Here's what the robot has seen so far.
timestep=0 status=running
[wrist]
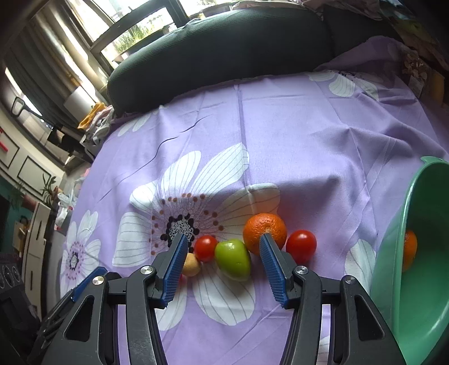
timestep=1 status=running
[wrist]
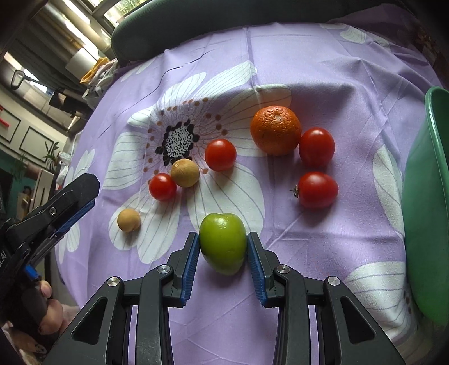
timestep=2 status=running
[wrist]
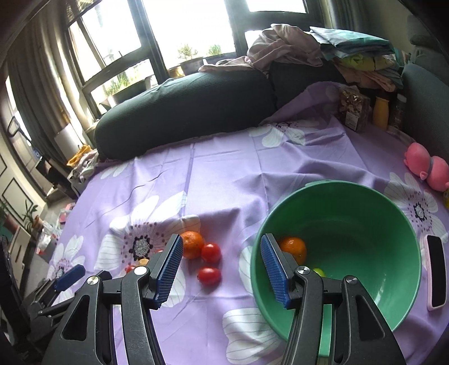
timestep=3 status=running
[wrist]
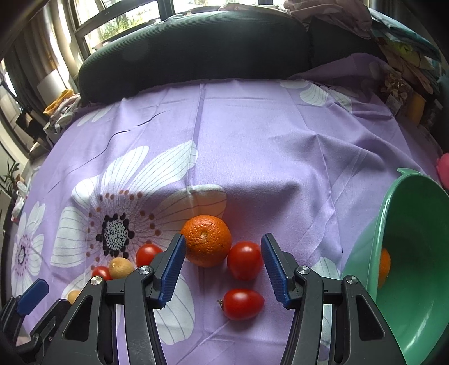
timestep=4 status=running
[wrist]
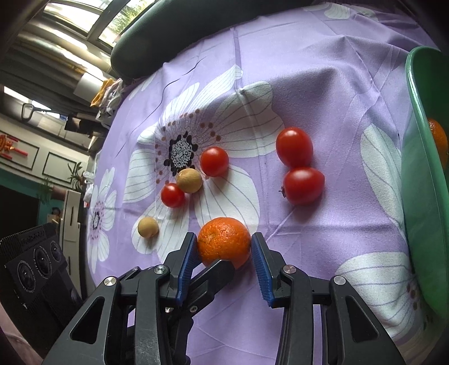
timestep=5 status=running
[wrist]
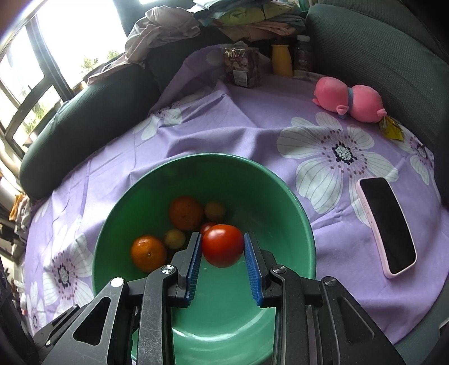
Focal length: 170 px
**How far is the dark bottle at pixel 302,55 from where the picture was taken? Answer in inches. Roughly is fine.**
15 inches from the camera.

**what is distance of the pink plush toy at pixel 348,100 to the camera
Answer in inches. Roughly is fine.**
The depth is 10 inches.

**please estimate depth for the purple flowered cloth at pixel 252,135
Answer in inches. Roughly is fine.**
It's roughly 10 inches from the lens.

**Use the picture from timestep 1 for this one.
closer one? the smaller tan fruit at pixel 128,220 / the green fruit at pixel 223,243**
The green fruit is closest.

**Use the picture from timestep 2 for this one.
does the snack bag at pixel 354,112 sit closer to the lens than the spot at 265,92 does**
Yes.

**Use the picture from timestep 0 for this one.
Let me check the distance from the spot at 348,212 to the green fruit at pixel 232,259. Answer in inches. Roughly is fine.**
Approximately 5 inches.

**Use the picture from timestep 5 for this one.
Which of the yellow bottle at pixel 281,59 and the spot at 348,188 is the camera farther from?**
I'd go with the yellow bottle at pixel 281,59.

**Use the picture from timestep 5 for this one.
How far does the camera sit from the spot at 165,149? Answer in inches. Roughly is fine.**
It's about 12 inches away.

